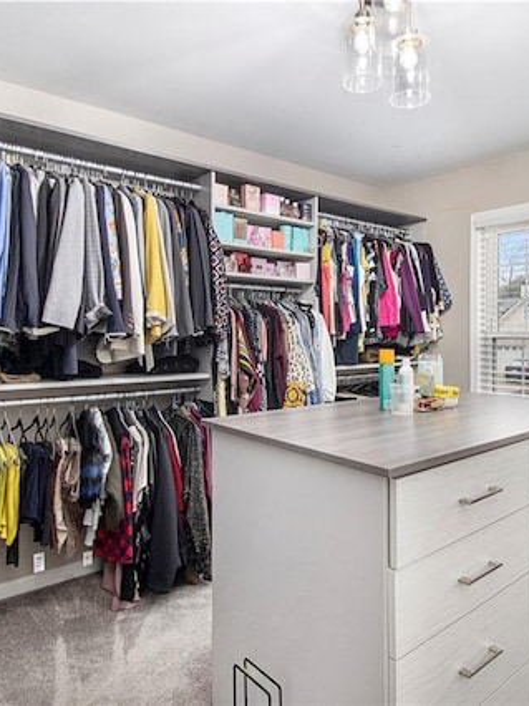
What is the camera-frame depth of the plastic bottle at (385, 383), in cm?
196.6
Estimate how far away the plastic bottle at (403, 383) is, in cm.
191.1
